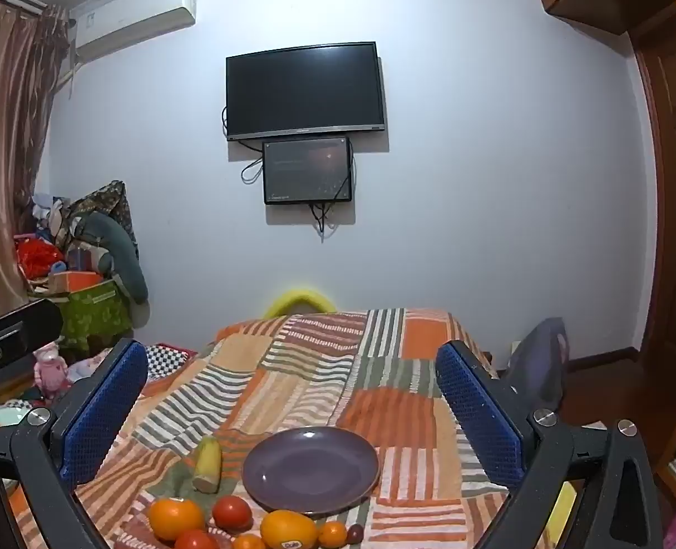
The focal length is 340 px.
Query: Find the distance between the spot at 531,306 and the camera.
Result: 1.57 meters
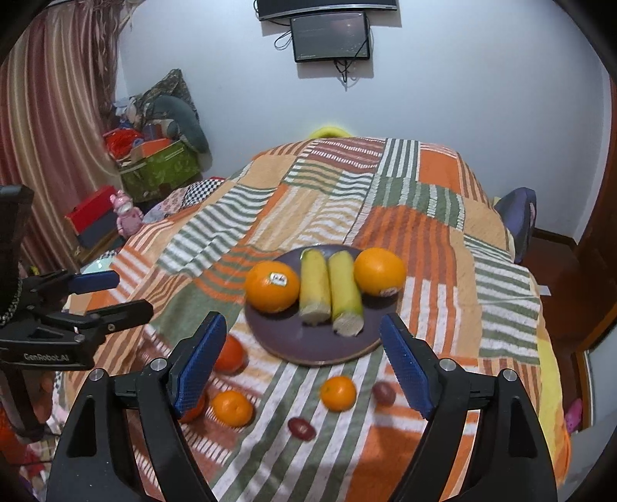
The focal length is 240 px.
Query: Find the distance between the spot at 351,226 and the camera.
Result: 0.42 meters
